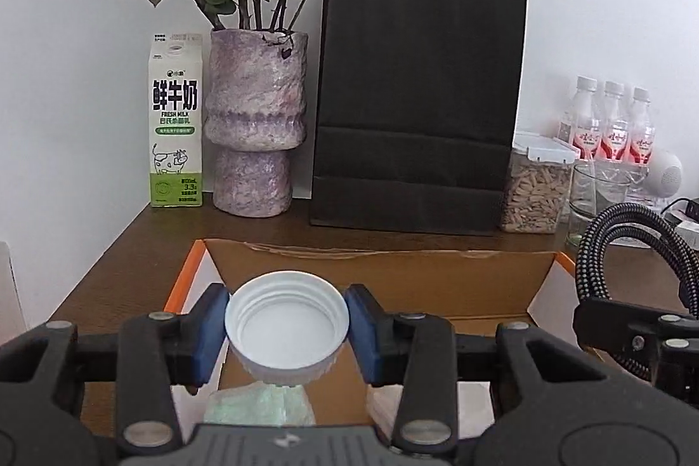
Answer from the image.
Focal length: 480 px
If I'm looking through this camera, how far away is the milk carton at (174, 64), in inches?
23.3
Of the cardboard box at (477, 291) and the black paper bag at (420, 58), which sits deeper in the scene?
black paper bag
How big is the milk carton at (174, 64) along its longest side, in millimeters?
234
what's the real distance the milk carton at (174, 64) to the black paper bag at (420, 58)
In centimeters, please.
31.4
